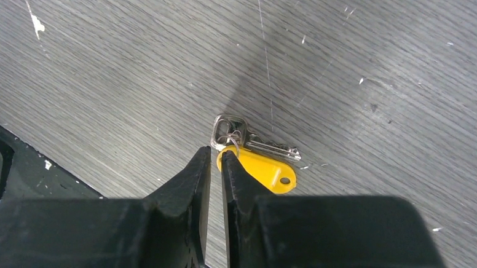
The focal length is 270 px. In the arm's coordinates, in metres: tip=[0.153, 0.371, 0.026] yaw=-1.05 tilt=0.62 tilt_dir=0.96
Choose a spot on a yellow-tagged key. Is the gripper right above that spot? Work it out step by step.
Yellow-tagged key: pixel (273, 173)
Going straight down, the gripper lands at: (220, 148)
Gap right in the image ≈ 0.032 m
Gap up in the image ≈ -0.013 m
Image right, in the arm's axes = (cos(yaw), sin(yaw)) = (cos(-1.05), sin(-1.05)) = (0.498, -0.867)
Image up, in the arm's axes = (-sin(yaw), cos(yaw)) = (0.867, 0.498)
Move = gap right × image right + gap up × image up = 0.032 × (0.498, -0.867) + (-0.013) × (0.867, 0.498) = (0.005, -0.034) m
Goal = tip + move = (0.153, 0.371) + (0.005, -0.034) = (0.158, 0.337) m
Distance to move = √(0.005² + (-0.034)²) = 0.034 m
Lined up (within 0.02 m)? 0.034 ≥ 0.02, so no
